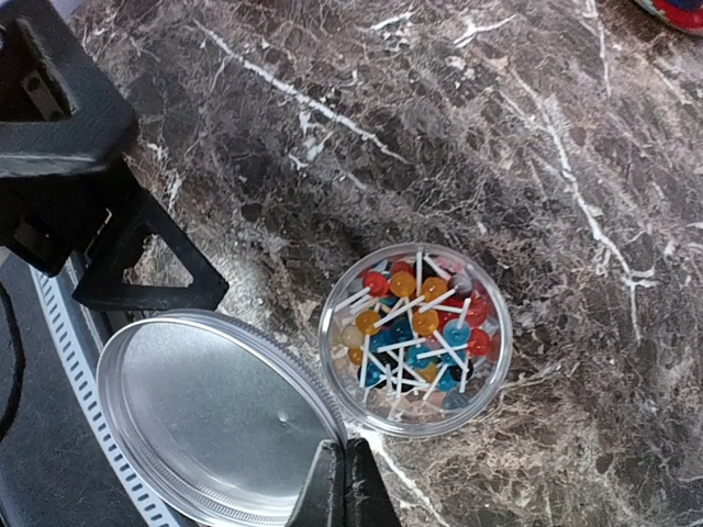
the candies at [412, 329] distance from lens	198 millimeters
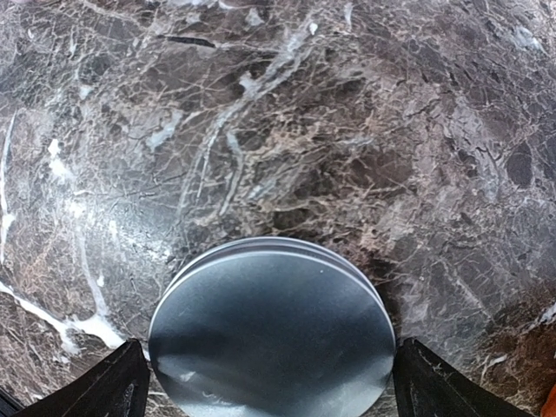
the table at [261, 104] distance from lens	87 millimeters
